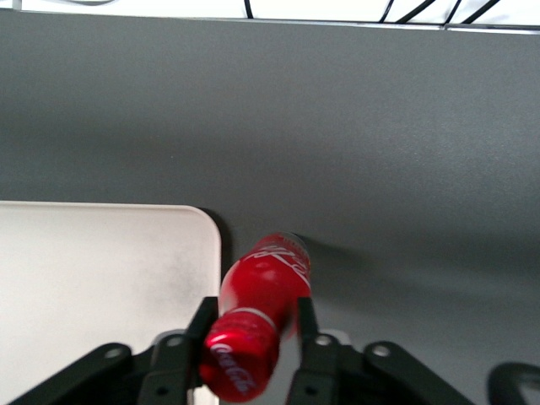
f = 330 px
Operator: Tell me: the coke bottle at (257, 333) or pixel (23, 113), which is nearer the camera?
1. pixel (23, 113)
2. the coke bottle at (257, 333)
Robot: 2. the coke bottle at (257, 333)
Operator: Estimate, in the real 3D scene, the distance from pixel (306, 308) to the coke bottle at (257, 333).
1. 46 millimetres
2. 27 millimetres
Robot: 2. 27 millimetres
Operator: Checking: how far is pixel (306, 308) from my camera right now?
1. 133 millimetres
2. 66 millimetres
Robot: 1. 133 millimetres
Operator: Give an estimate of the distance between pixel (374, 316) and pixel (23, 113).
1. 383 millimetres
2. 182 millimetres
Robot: 1. 383 millimetres
